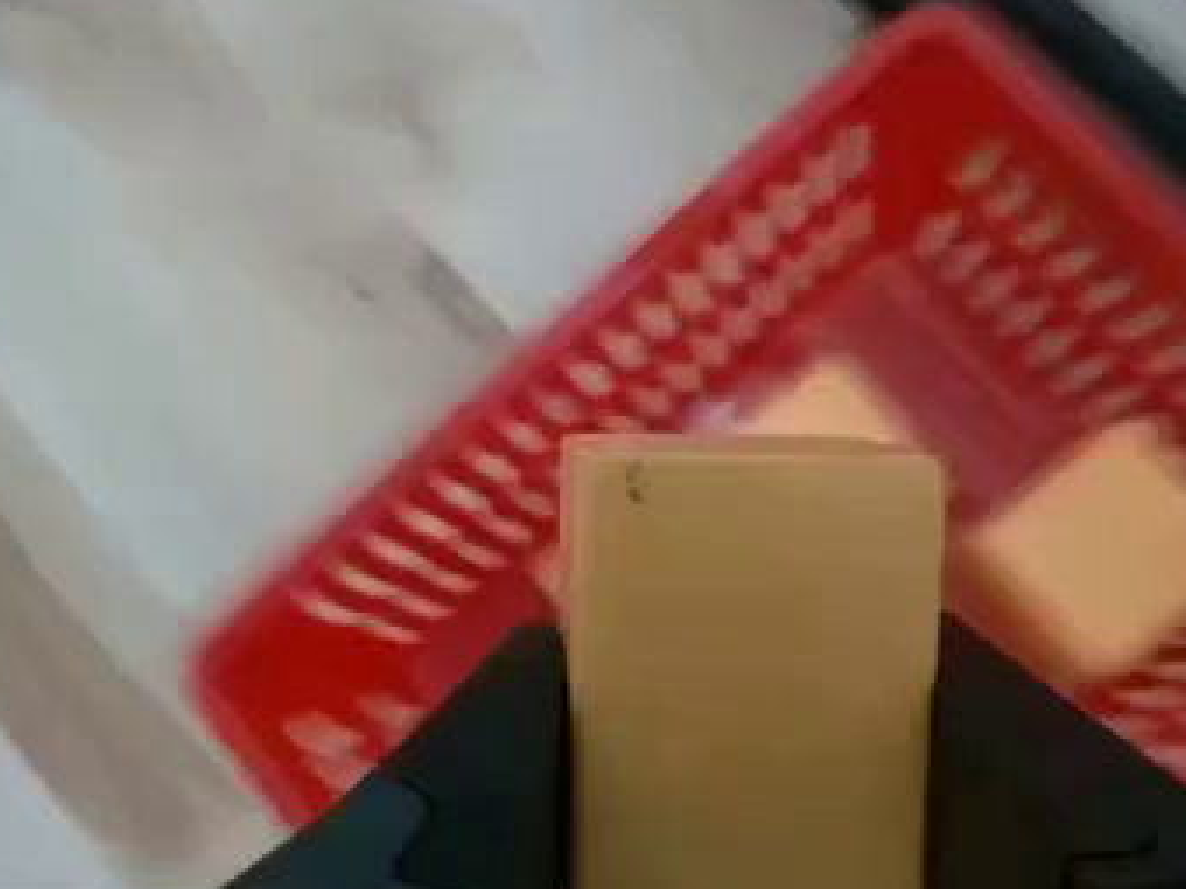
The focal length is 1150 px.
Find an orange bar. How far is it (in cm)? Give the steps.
Pixel: (746, 701)
Edge pixels: (575, 767), (925, 773)
Size in pixels = √((925 - 575)² + (773 - 767)²) = 350 px
True size ≈ 2.6 cm
Distance = focal length · true size / size in pixels = 1150 · 2.6 / 350 = 8.5 cm
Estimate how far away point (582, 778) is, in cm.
8.8
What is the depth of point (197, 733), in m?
0.22
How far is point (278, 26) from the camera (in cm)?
23.6
